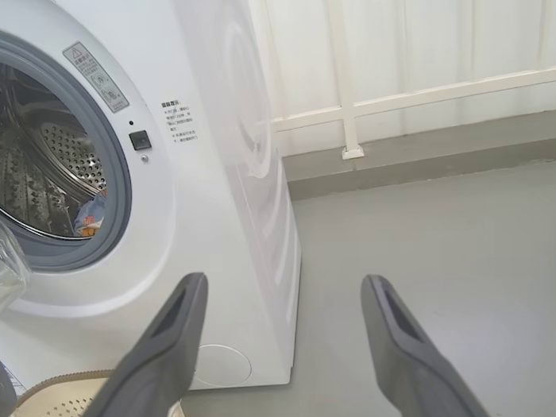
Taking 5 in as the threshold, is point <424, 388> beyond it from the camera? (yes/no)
No
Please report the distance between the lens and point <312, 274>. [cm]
Maybe 96.4 cm.
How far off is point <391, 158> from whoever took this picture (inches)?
The depth is 52.6 in.
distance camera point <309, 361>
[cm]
It's 71.0 cm away.
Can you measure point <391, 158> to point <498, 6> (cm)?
That's roughly 53.0 cm.
